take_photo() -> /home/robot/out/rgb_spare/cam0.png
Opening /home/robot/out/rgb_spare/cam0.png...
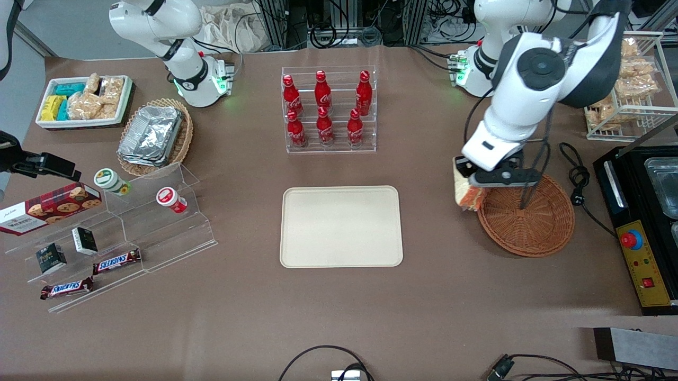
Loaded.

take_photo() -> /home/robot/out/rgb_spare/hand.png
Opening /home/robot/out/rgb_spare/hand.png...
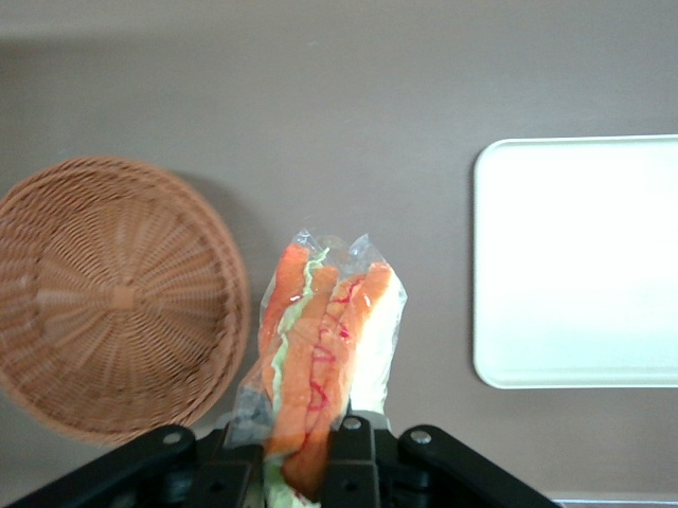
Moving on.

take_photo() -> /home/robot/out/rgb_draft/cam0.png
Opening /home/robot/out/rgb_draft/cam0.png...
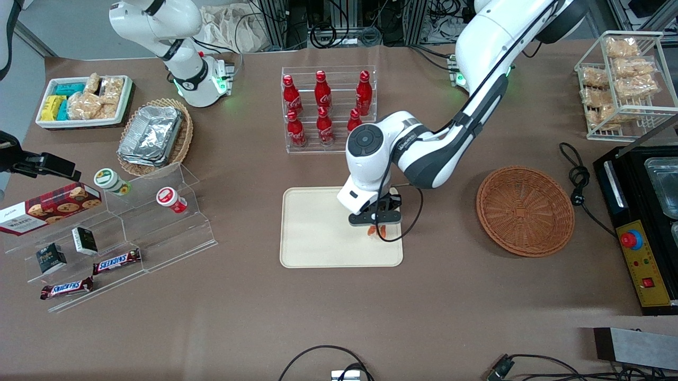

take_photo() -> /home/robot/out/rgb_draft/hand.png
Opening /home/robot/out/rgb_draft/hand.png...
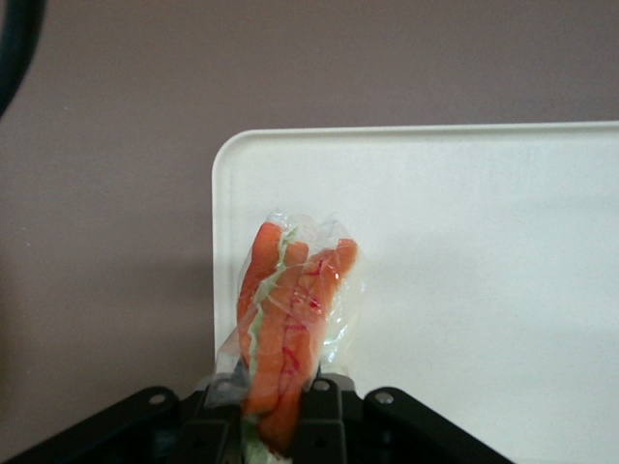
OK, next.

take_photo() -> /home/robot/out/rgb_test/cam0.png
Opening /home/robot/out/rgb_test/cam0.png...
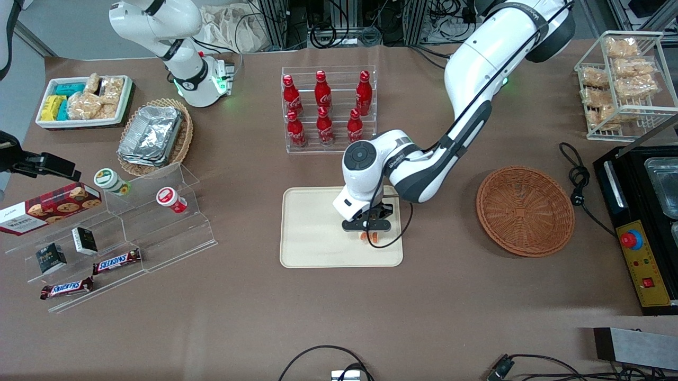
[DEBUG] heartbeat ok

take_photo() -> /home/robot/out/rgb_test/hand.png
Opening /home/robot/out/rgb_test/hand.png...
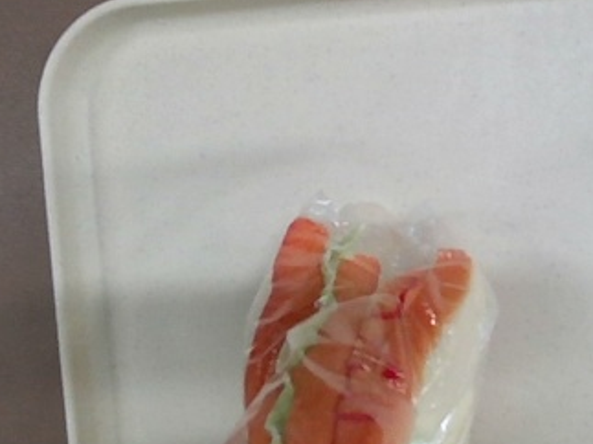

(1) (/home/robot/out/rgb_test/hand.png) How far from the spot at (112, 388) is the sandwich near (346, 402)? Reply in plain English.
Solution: The distance is about 13.7 cm.
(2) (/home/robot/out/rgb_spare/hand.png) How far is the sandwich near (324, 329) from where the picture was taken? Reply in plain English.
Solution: 14.0 cm, roughly.
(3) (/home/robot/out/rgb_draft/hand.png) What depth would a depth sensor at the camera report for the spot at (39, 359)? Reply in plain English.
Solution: It's about 33.1 cm away.
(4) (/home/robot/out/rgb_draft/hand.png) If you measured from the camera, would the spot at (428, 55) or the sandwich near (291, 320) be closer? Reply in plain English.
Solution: the sandwich near (291, 320)
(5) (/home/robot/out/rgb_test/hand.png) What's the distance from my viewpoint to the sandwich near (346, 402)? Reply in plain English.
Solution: About 12.8 cm from the camera.
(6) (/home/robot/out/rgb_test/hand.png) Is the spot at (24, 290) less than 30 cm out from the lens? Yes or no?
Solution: Yes
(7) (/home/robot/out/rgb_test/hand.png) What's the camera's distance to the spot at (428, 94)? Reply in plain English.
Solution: Depth: 21.6 cm.
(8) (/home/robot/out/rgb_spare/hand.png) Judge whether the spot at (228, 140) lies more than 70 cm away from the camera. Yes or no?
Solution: No
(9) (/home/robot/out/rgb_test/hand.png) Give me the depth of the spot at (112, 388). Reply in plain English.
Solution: That's 24.4 cm.
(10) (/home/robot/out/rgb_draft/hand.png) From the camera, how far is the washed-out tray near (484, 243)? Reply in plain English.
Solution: 27.5 cm.
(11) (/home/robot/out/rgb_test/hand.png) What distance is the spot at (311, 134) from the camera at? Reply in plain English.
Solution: The camera is 22.5 cm from the spot at (311, 134).
